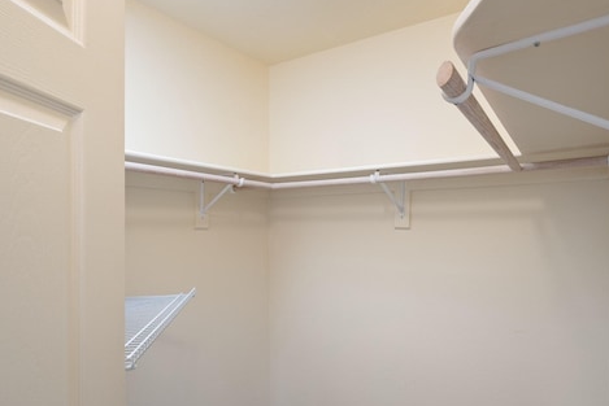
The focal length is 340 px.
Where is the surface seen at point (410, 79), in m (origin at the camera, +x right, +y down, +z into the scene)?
(0.56, -0.63, 1.75)

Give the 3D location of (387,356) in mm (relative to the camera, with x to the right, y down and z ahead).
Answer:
(454, 827, 1748)

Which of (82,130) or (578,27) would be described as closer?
(578,27)

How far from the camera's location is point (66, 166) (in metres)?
0.60

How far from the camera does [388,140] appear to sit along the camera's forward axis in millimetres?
1815

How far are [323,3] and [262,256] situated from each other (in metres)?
1.45

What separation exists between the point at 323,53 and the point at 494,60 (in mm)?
1592

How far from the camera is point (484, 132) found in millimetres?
824

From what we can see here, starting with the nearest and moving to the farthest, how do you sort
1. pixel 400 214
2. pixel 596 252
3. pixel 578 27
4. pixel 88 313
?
1. pixel 578 27
2. pixel 88 313
3. pixel 596 252
4. pixel 400 214

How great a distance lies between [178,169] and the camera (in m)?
1.59

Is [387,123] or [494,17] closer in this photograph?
[494,17]

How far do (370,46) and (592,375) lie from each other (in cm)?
188

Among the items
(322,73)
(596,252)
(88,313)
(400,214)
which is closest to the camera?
(88,313)

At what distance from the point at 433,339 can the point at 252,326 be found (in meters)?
1.09

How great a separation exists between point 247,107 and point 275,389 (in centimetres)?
180

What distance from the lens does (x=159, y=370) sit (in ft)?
5.53

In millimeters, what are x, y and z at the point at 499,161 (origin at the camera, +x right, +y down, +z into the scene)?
(757, -159, 1245)

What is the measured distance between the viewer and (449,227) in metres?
1.60

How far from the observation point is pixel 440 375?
1575mm

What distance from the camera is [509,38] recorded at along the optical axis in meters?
0.54

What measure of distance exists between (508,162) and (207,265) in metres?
1.54

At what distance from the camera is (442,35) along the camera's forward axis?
164 centimetres
